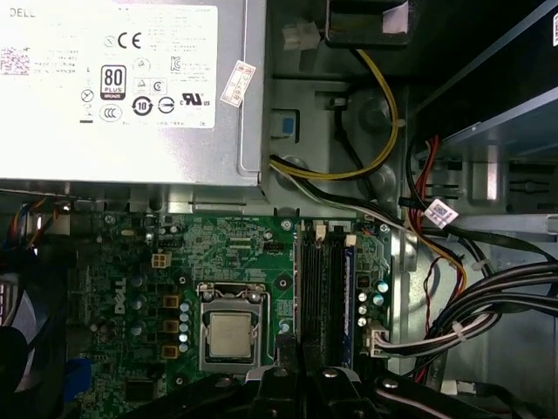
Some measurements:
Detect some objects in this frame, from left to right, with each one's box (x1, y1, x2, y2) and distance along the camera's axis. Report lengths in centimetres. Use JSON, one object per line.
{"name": "black cooling fan", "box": [0, 250, 66, 419], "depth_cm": 18.5}
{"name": "green motherboard", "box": [68, 213, 391, 419], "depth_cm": 25.0}
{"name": "white plastic connector", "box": [151, 252, 172, 269], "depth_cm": 25.2}
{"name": "silver CPU processor", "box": [197, 283, 271, 375], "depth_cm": 25.1}
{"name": "white plastic connector", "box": [282, 22, 321, 51], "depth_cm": 18.7}
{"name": "white plastic connector", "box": [316, 224, 327, 241], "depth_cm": 24.0}
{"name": "white plastic connector", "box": [344, 235, 357, 247], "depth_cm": 24.0}
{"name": "white plastic connector", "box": [364, 320, 389, 358], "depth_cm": 23.5}
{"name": "black cable bundle", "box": [409, 262, 558, 374], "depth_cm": 19.3}
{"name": "white plastic connector", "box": [441, 380, 458, 395], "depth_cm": 21.2}

